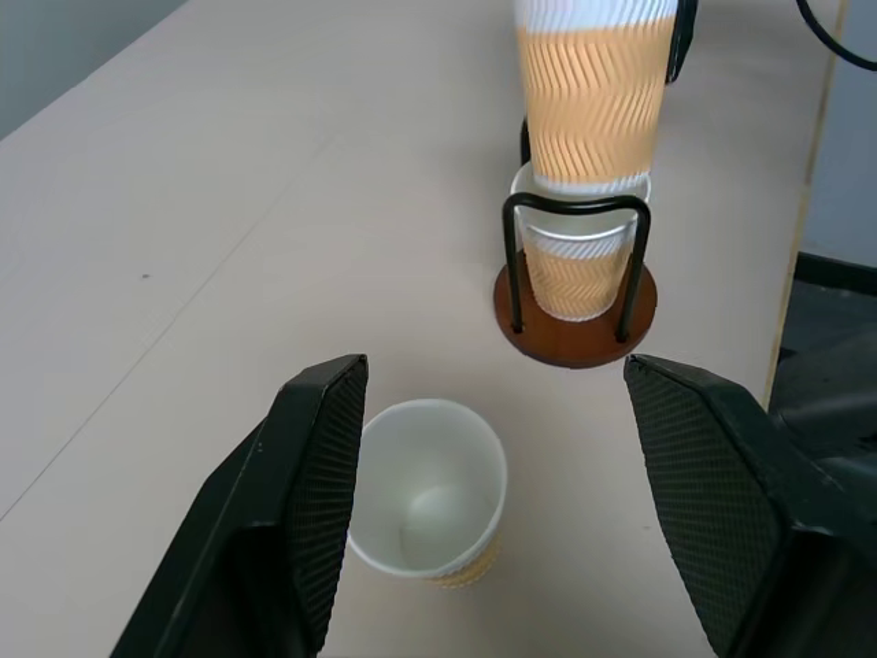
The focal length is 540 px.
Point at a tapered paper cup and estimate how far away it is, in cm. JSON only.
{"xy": [595, 55], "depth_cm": 19.8}
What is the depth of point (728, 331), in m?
0.333
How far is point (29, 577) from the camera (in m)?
0.324
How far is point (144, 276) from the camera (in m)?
0.454
